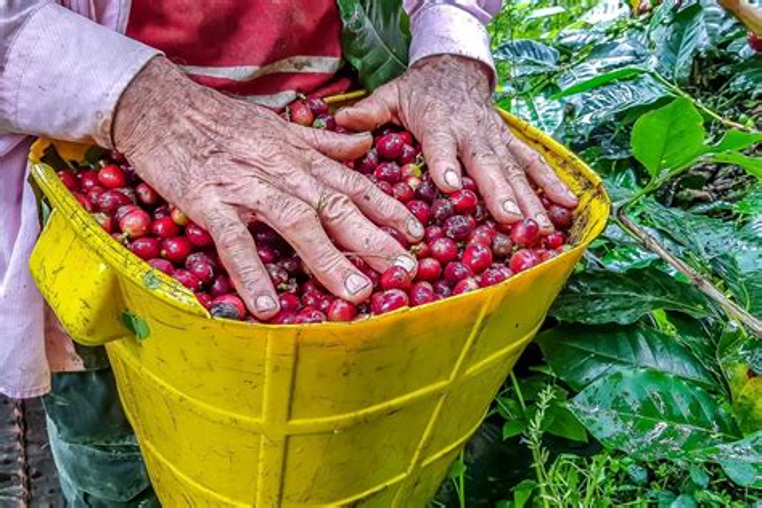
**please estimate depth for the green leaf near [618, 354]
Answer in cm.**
118.2 centimetres or so.

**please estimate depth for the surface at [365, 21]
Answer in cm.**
129.9 centimetres or so.

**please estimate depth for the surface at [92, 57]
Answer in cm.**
109.7 centimetres or so.

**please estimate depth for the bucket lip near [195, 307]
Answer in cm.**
94.2 centimetres or so.

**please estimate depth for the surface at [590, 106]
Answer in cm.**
143.3 centimetres or so.

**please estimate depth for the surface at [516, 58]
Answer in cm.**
158.2 centimetres or so.

